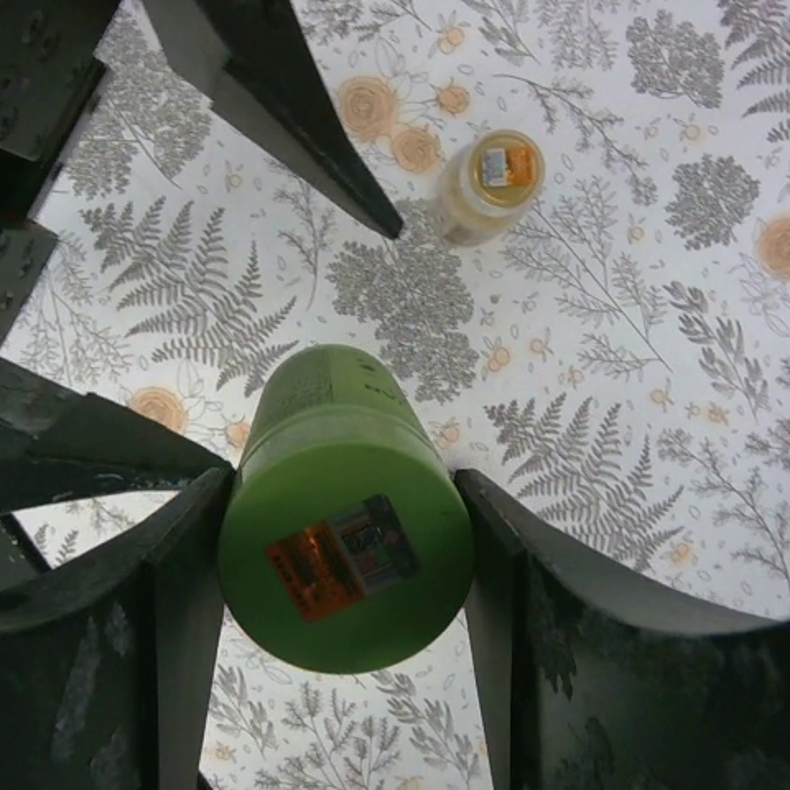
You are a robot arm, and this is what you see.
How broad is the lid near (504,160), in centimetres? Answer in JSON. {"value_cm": 3.6}
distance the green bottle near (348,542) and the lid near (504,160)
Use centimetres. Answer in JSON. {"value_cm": 25.4}
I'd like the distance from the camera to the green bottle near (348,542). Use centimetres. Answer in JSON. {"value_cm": 12.1}
